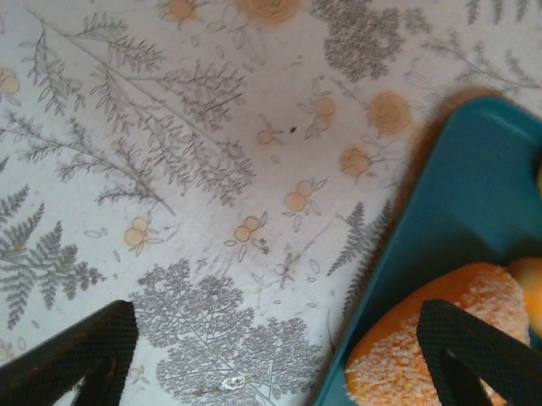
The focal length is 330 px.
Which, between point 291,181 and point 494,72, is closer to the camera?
point 291,181

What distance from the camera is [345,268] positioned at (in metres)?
0.204

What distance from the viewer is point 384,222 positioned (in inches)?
8.22

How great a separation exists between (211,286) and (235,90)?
0.116 m

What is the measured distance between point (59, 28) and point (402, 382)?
0.260 metres

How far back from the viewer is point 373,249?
207 mm

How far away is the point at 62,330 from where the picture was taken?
0.179 meters

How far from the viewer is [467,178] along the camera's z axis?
0.215 metres

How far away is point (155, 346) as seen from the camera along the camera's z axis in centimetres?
18.6

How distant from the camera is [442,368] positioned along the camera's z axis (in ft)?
0.274

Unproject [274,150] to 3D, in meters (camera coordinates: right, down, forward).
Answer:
(0.002, -0.031, 0.199)

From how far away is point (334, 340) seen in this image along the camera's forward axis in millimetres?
202

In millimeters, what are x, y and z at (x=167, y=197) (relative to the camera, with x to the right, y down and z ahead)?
(-60, -3, 189)

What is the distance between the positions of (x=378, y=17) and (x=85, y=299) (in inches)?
9.67

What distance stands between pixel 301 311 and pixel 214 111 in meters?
0.130

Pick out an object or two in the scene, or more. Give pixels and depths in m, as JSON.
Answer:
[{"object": "sugared roll", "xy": [385, 372], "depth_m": 0.166}]

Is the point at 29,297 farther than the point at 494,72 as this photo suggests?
No
